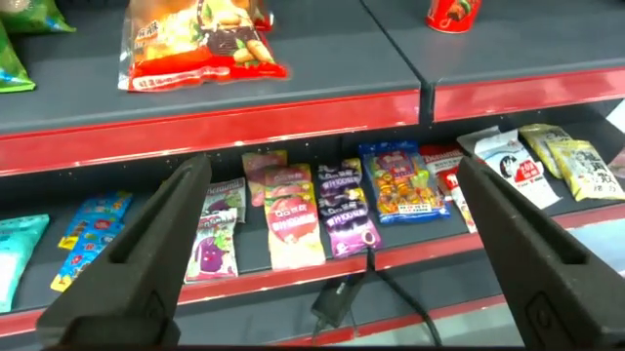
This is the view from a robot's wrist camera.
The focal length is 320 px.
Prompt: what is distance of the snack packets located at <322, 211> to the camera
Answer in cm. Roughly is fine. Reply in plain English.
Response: Measured from the camera, the snack packets located at <322, 211> is 74 cm away.

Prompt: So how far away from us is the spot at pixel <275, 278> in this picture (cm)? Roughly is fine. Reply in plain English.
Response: The estimated depth of the spot at pixel <275, 278> from the camera is 67 cm.

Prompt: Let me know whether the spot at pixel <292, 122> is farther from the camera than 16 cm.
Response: yes

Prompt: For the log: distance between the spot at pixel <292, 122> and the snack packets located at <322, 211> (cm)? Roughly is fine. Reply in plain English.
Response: The direct distance between the spot at pixel <292, 122> and the snack packets located at <322, 211> works out to 41 cm.

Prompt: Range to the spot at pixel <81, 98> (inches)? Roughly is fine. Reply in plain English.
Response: From the lens, the spot at pixel <81, 98> is about 14 in away.

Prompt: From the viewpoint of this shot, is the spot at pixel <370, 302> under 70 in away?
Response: yes

